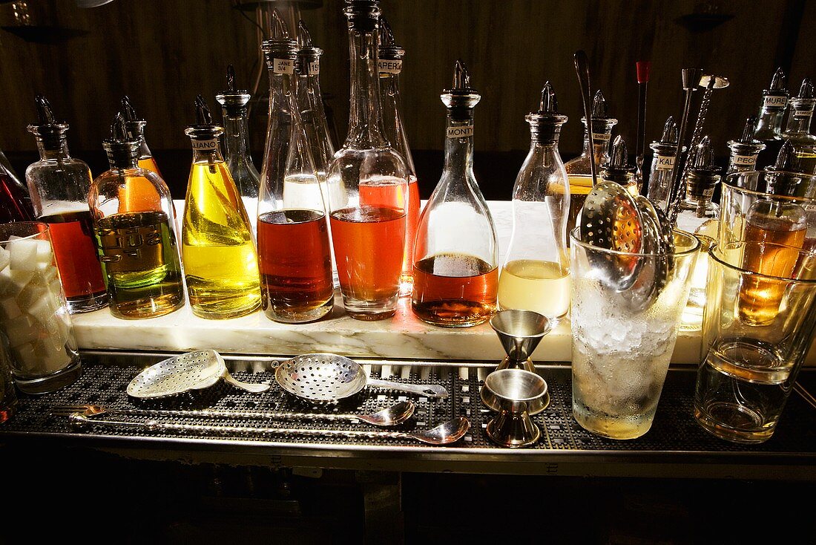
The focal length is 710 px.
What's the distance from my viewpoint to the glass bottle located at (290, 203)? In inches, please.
23.8 inches

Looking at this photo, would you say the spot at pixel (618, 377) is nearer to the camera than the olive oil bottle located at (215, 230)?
Yes

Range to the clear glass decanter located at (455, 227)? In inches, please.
24.1 inches

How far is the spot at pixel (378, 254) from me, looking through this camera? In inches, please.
22.7 inches

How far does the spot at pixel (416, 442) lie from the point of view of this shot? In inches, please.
19.8 inches

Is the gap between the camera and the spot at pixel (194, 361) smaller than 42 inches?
Yes

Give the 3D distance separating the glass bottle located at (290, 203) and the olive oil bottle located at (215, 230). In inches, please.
2.8 inches

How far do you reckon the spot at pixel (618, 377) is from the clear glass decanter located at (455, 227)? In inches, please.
7.7 inches

